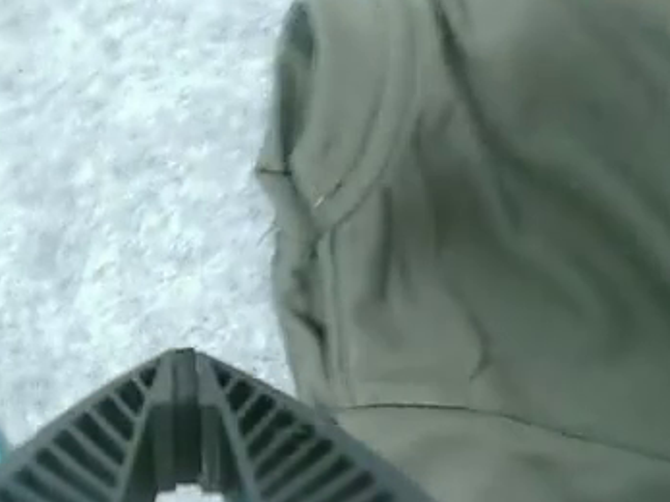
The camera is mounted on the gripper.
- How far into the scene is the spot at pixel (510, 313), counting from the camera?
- 0.238 m
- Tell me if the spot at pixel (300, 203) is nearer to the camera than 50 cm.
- Yes
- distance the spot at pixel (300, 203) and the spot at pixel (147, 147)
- 0.051 m
